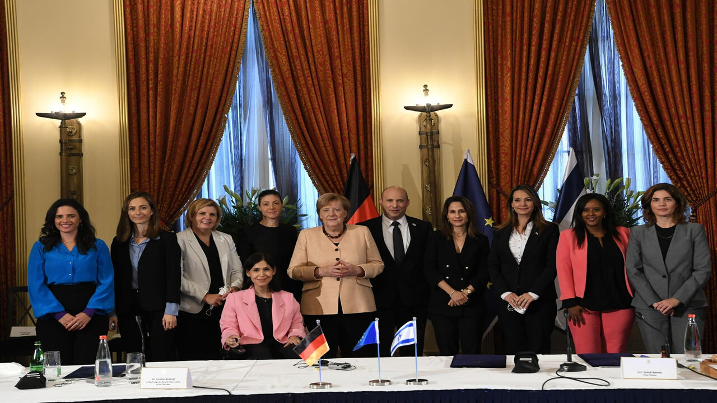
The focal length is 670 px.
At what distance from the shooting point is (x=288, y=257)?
4.94 m

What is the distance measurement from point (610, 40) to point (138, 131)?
4.63 m

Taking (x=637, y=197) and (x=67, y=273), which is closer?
(x=67, y=273)

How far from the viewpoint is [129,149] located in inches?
249

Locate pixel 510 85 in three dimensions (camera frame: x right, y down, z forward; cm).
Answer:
(143, -109, 633)

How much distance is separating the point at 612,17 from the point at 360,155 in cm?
273

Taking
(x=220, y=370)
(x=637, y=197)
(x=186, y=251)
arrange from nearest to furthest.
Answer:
(x=220, y=370)
(x=186, y=251)
(x=637, y=197)

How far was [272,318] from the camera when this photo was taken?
158 inches

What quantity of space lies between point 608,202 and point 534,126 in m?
1.89

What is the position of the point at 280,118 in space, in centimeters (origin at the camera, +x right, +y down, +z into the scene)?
(-76, -81, 662)

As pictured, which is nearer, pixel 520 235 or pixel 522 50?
pixel 520 235

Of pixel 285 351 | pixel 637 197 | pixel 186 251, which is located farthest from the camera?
pixel 637 197

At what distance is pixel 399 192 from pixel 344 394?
247 cm

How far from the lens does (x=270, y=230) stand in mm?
4914

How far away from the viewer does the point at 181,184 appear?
20.7ft

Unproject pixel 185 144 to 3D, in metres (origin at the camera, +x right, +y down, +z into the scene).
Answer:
(-1.63, -0.54, 6.32)

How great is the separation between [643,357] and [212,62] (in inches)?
189

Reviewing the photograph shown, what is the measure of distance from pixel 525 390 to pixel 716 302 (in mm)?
4143

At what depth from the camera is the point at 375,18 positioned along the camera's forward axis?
6430 mm

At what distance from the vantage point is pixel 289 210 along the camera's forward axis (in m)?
6.36

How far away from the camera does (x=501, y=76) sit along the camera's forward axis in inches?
251

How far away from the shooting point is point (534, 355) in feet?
9.92
